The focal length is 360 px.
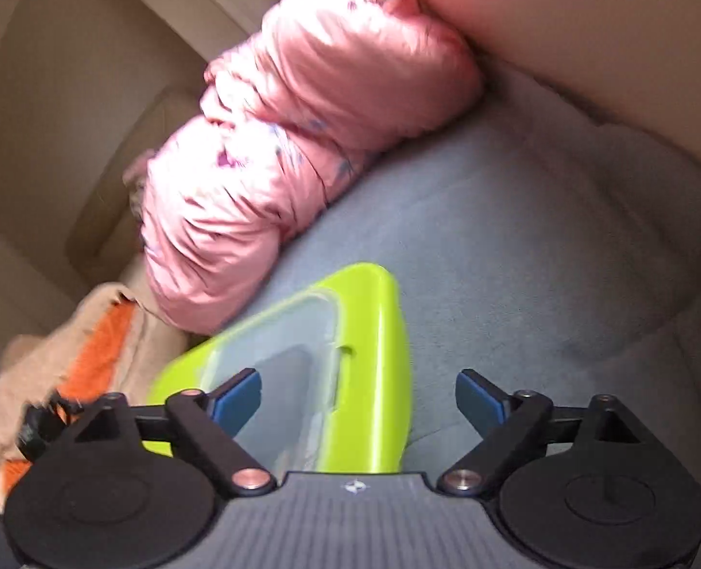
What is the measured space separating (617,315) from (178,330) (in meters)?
1.13

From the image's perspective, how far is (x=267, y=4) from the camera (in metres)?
1.18

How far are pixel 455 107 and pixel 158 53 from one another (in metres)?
1.76

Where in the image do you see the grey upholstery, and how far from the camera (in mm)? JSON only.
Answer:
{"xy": [549, 253], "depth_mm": 325}

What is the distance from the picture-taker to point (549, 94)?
0.35 metres

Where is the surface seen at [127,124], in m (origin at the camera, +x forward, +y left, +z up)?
(1.672, 1.308, 0.946)

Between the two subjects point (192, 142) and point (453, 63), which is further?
point (192, 142)

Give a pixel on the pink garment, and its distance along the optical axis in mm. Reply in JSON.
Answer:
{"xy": [283, 157], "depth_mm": 654}

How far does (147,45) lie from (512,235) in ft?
6.86

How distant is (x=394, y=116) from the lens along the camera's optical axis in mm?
605

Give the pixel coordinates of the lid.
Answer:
(370,374)

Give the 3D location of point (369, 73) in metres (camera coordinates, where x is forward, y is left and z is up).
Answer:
(0.520, -0.029, 0.346)

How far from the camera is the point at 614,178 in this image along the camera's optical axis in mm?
269

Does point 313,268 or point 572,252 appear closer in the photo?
point 572,252

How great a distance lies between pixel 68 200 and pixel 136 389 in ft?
6.69

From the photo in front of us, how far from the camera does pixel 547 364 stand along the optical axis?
0.26 metres

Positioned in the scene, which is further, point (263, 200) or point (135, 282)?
point (135, 282)

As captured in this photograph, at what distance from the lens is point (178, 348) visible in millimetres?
1030

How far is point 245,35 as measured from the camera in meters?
1.29

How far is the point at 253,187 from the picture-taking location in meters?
0.62
